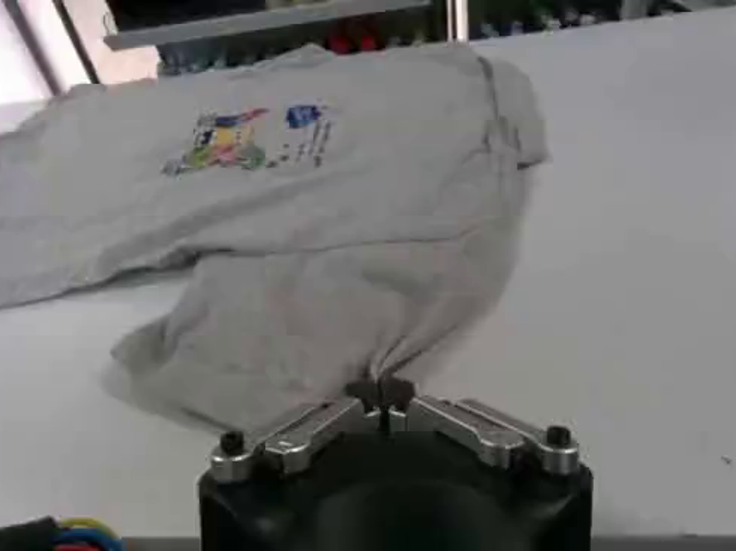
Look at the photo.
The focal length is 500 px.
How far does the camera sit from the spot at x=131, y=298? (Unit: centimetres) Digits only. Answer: 31.2
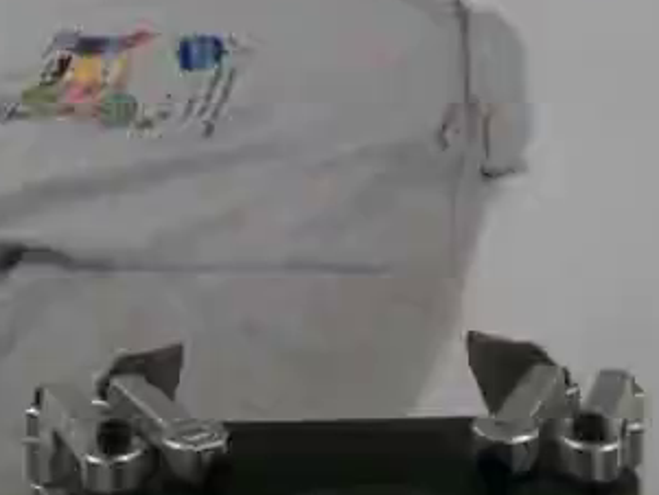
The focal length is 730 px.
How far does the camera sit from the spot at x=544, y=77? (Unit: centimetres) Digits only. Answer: 46.4
